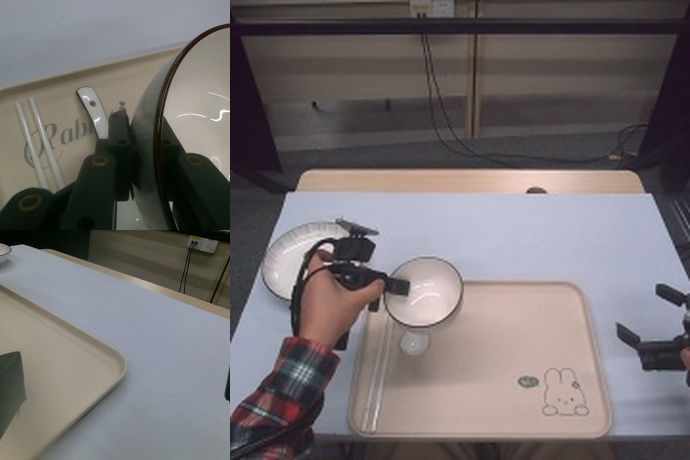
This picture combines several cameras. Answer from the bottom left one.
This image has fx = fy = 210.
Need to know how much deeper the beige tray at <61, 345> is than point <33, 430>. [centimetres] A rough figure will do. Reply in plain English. I'd say 9 cm.
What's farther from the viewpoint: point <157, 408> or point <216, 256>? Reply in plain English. Point <216, 256>, by depth.
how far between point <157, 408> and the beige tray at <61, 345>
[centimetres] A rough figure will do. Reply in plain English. 14 cm or so.
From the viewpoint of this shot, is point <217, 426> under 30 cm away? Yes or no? Yes
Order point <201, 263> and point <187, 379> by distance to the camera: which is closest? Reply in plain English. Point <187, 379> is the nearer one.
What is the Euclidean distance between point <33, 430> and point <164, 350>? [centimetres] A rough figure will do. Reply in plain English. I'd say 19 cm.
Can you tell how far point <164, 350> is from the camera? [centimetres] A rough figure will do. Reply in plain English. I'd estimate 28 cm.
